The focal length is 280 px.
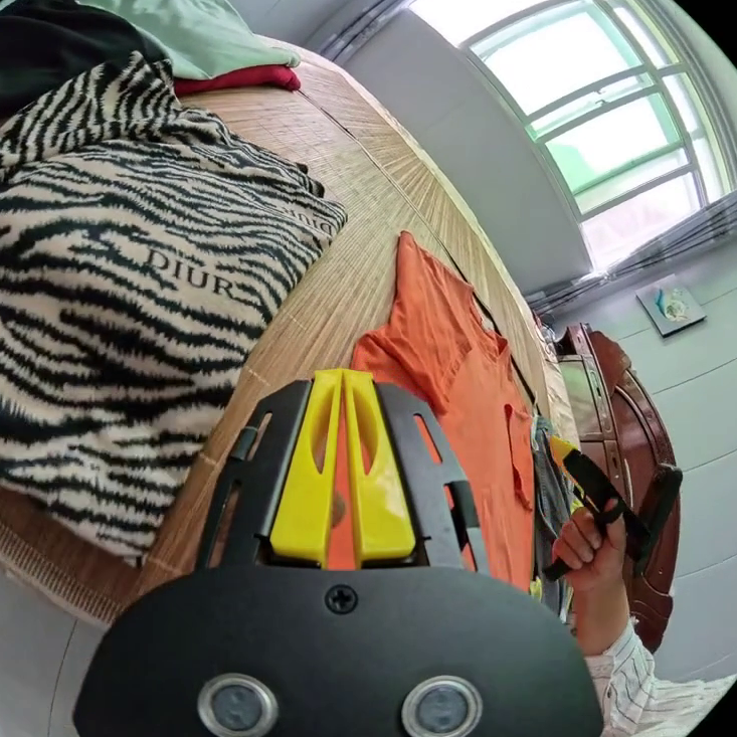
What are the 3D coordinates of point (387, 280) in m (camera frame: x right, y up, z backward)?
(0.029, 0.127, -0.399)

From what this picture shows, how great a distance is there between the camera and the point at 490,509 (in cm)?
41.7

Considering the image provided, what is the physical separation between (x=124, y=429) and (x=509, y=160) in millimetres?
2476

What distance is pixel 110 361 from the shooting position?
10.7 centimetres

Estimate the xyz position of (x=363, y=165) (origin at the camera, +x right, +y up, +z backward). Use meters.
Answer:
(-0.002, 0.421, -0.507)

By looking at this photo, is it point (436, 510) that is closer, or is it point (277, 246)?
point (436, 510)

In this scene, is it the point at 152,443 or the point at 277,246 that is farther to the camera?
the point at 277,246

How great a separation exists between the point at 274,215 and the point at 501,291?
112.6cm

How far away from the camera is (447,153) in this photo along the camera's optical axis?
171.4 centimetres

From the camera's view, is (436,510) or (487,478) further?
(487,478)

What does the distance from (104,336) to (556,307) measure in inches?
111.41

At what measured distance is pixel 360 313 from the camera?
1.055 feet

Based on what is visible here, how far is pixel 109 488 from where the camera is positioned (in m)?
0.089

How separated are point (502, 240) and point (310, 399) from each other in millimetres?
2481

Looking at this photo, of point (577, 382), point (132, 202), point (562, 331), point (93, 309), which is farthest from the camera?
point (562, 331)

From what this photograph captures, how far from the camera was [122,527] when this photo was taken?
8.5 centimetres

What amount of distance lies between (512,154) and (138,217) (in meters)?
2.401

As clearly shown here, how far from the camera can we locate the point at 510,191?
5.856 feet

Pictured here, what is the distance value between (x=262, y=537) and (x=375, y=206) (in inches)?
20.86

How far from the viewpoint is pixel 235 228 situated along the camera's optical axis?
18.3 centimetres

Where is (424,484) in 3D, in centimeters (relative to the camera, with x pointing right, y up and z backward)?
(1.6, -3.2, -7.6)

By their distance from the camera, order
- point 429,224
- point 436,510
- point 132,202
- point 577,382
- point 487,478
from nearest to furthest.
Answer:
point 436,510
point 132,202
point 487,478
point 429,224
point 577,382

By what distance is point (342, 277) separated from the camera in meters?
0.320
